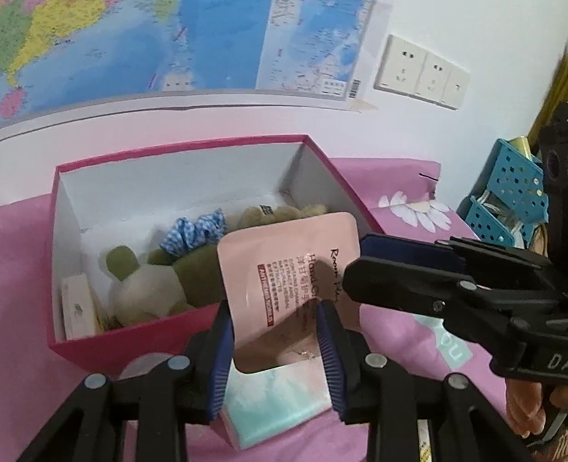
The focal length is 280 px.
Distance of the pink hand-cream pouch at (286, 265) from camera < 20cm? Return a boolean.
true

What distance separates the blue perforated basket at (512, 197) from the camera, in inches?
25.1in

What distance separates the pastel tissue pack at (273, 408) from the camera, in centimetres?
15.9cm

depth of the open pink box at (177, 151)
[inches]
10.2in

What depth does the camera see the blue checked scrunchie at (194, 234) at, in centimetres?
23.7cm

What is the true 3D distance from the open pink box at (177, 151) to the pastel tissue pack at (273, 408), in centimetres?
24.2cm

